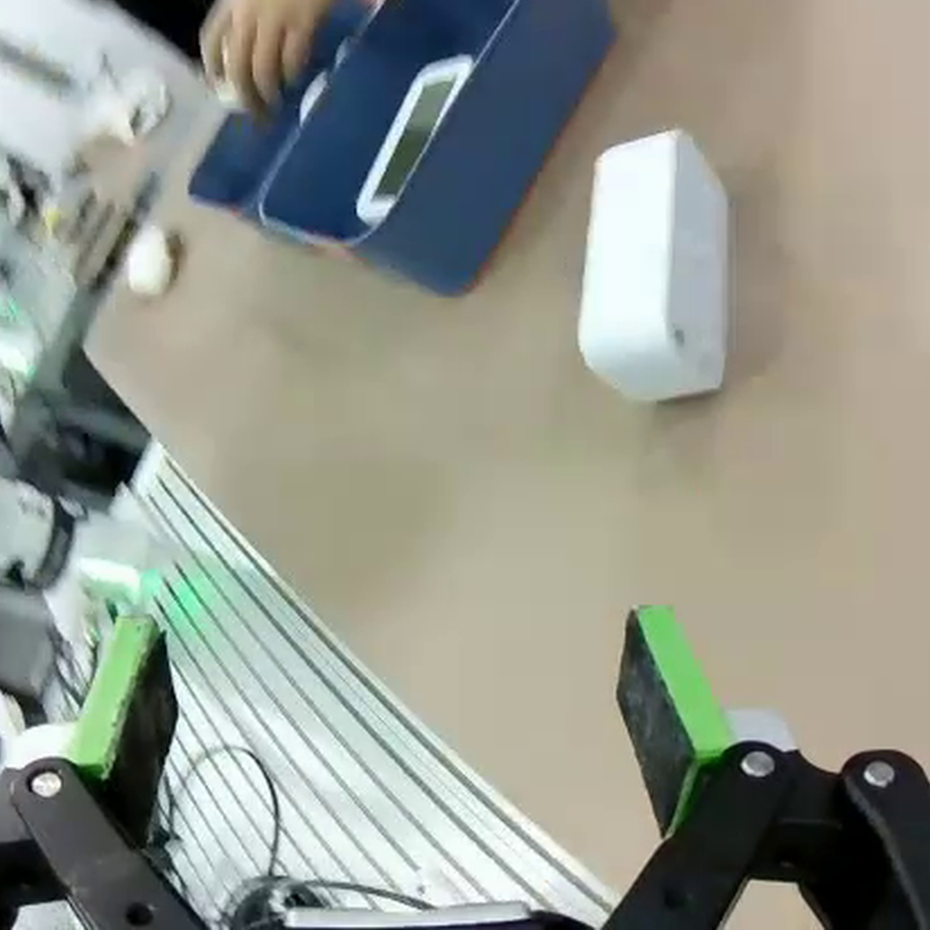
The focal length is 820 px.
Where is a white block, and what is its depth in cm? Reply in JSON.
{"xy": [655, 265], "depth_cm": 37.4}
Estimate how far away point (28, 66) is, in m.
2.239
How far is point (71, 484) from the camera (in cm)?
244.3
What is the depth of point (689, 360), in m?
0.376
